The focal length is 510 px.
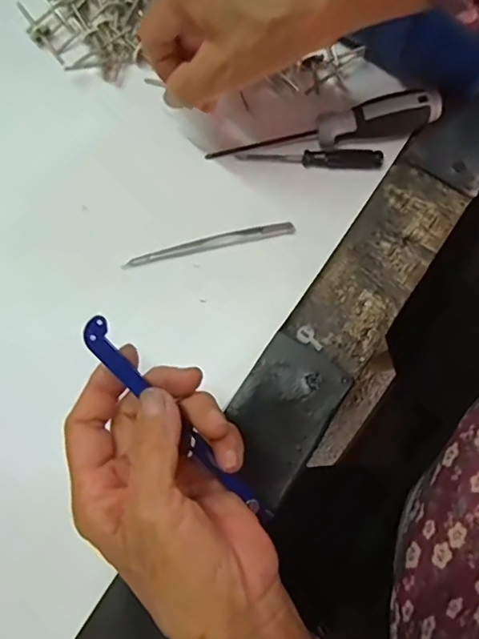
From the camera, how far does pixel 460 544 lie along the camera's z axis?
0.919 feet

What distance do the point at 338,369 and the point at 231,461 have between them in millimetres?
100

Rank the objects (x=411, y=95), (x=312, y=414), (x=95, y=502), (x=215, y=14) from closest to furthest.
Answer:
1. (x=95, y=502)
2. (x=215, y=14)
3. (x=312, y=414)
4. (x=411, y=95)

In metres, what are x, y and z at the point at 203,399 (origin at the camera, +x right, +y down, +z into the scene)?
(-0.016, 0.036, 0.232)

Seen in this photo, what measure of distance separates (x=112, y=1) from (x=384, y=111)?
20.2 cm

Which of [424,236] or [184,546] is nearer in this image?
[184,546]

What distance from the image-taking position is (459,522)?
0.28 m

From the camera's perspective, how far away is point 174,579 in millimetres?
181

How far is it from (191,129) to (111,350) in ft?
0.59

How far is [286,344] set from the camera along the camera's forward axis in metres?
0.30

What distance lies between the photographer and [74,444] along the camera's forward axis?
8.70 inches

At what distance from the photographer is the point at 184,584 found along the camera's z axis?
0.18 meters

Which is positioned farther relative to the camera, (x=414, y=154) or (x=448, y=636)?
(x=414, y=154)

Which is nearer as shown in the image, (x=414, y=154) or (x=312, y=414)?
(x=312, y=414)

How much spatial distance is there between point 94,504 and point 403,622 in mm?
200

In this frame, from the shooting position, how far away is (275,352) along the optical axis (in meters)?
0.30

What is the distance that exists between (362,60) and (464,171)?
104 mm

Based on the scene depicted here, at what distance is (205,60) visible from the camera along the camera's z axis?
10.22 inches

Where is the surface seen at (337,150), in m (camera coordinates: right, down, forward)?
(0.063, -0.108, 0.328)

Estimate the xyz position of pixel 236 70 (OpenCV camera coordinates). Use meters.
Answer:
(-0.001, -0.124, 0.255)

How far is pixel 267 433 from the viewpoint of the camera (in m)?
0.28

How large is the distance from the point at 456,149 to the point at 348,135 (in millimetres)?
72

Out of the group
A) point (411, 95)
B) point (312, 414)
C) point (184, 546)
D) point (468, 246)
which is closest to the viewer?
point (184, 546)
